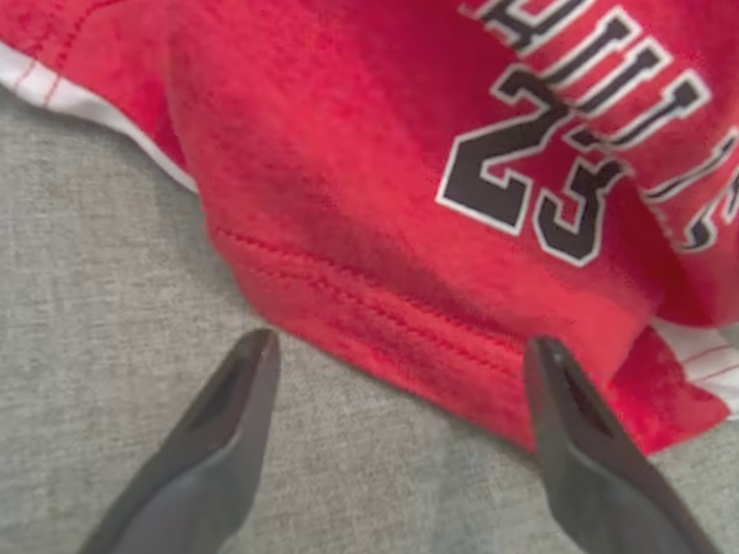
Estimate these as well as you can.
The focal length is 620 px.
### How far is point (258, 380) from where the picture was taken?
9.2 centimetres

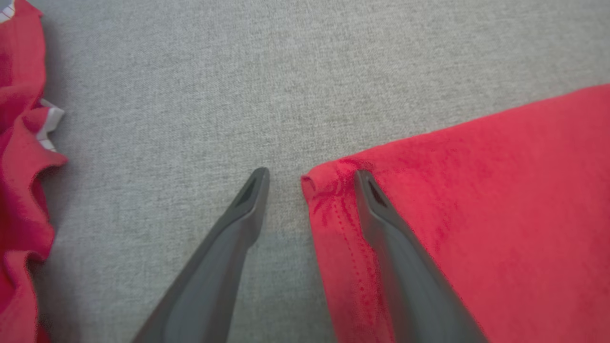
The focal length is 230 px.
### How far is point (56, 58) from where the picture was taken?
13.3 centimetres

